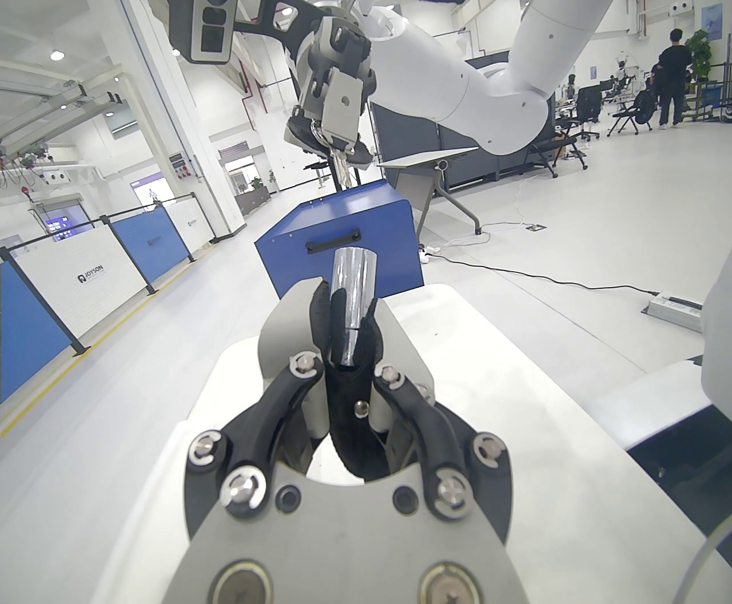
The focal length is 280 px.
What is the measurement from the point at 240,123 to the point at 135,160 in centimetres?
260.0

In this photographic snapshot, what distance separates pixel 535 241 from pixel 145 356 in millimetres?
3266

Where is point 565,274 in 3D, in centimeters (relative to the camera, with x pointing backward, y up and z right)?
(-161.1, 19.6, 130.5)

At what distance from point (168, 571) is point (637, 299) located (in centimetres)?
192.2

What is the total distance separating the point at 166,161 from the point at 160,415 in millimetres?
5815

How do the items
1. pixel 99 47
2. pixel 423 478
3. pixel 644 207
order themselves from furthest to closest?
pixel 99 47 > pixel 644 207 > pixel 423 478

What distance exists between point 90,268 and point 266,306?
2.458 m

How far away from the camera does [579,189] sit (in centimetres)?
274.9

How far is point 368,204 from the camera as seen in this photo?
755 mm

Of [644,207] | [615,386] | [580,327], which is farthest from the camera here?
[644,207]

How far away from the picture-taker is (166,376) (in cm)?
185.9

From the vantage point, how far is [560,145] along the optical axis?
12.212 ft

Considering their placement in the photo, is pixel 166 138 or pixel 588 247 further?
pixel 166 138

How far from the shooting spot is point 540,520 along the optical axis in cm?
24.0

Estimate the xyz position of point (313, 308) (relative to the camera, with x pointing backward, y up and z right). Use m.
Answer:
(-0.106, -0.001, -0.014)

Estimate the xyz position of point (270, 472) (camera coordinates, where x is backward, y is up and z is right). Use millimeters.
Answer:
(-63, -39, -19)

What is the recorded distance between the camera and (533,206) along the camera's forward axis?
2727 millimetres

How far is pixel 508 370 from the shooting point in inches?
15.84

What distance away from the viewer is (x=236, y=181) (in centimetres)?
709.8

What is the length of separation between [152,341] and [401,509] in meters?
3.008

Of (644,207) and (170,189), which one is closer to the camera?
(644,207)

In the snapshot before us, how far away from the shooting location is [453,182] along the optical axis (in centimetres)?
406.2

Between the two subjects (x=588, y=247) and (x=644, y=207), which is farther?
(x=644, y=207)
